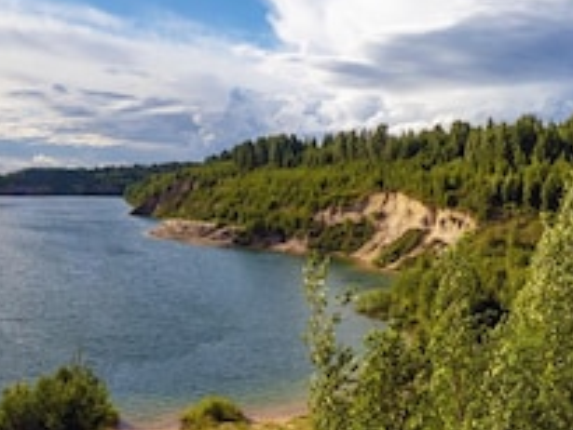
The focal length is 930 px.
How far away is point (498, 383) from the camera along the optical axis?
745 inches

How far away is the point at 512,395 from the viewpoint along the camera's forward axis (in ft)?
57.5

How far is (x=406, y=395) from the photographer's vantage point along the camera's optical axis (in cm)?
1419

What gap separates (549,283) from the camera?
66.2 feet

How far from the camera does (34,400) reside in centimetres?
5796

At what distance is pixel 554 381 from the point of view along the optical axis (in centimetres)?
1773

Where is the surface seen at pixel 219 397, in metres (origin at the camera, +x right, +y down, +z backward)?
(-5.10, 13.78, -68.92)

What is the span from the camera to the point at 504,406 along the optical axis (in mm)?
17477

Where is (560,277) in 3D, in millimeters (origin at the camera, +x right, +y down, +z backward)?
(5692, 1351, -19871)

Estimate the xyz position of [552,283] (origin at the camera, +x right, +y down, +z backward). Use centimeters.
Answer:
(556, 148, -2001)

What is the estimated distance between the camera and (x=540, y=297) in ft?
66.1

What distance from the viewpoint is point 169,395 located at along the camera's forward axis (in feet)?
238
